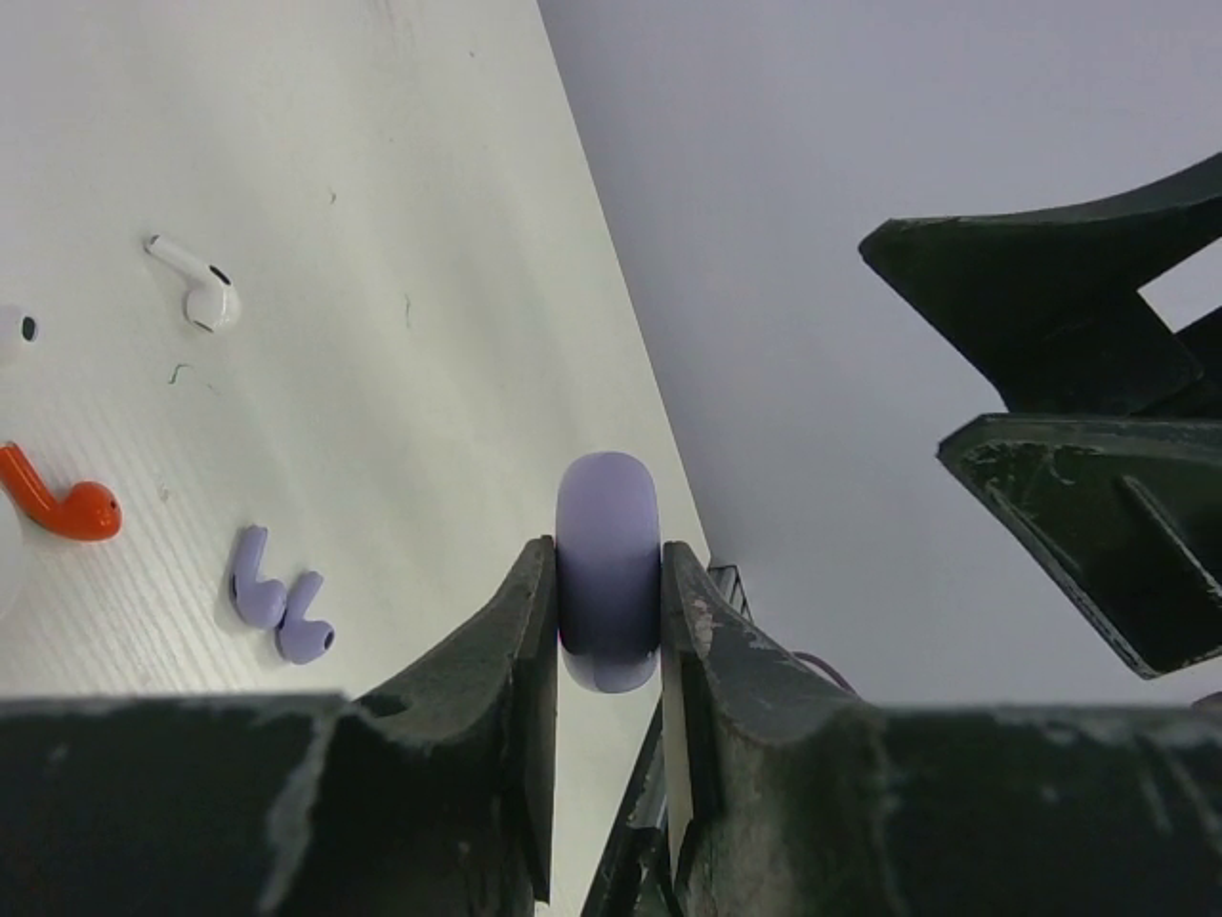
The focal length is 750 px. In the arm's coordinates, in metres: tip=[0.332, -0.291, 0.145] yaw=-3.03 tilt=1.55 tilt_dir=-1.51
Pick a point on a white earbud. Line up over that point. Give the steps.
White earbud: pixel (214, 306)
Spot straight below the gripper: (146, 666)
Gap right in the picture: about -0.029 m (measured in the arm's xy plane; from this camera angle, the point appears right of the landing spot)
Gap up in the picture: about 0.105 m
Picture right, in the arm's axes = (cos(yaw), sin(yaw)) = (cos(-3.03), sin(-3.03)) = (-0.994, -0.111)
Picture up, in the arm's axes = (-sin(yaw), cos(yaw)) = (0.111, -0.994)
Move = gap right * picture right + gap up * picture up = -0.029 * (-0.994, -0.111) + 0.105 * (0.111, -0.994) = (0.040, -0.101) m
New position = tip + move = (0.332, -0.291) + (0.040, -0.101) = (0.372, -0.392) m
Length of the move = sqrt(0.040^2 + (-0.101)^2) = 0.109 m
Lined up before the move (within 0.02 m)? 0.109 >= 0.02, so no
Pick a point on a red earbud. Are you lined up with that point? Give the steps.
Red earbud: pixel (86, 514)
Spot straight below the gripper: (146, 666)
Gap right in the picture: about -0.034 m
Gap up in the picture: about 0.025 m
Picture right, in the arm's axes = (cos(yaw), sin(yaw)) = (cos(-3.03), sin(-3.03)) = (-0.994, -0.111)
Picture up, in the arm's axes = (-sin(yaw), cos(yaw)) = (0.111, -0.994)
Move = gap right * picture right + gap up * picture up = -0.034 * (-0.994, -0.111) + 0.025 * (0.111, -0.994) = (0.037, -0.021) m
New position = tip + move = (0.332, -0.291) + (0.037, -0.021) = (0.369, -0.312) m
Length of the move = sqrt(0.037^2 + (-0.021)^2) = 0.043 m
Lined up (within 0.02 m)? 0.043 >= 0.02, so no
